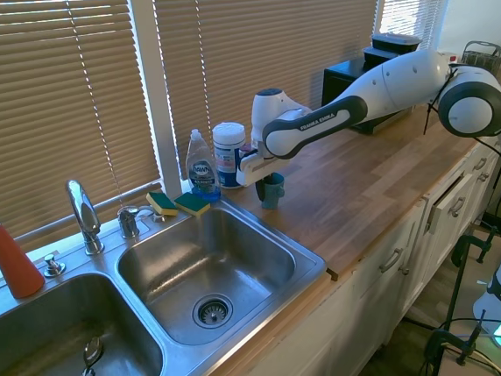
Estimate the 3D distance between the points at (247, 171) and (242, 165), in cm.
2.2
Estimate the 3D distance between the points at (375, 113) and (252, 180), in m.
0.39
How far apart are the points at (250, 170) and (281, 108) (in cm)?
19.0
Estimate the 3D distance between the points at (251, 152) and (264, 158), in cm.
4.5
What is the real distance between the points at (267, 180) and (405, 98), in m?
0.47
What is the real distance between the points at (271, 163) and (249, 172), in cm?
9.4
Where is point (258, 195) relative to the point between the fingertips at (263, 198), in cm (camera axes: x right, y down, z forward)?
-1.4, -1.3, -2.1
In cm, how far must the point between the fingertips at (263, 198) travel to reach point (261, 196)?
2.9
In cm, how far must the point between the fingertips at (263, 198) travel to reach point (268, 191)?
3.2
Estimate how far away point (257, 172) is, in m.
0.99
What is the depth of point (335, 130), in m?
0.77
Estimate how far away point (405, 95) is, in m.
0.71
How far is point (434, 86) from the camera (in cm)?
69.2
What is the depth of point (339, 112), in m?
0.75
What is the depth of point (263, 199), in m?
1.08
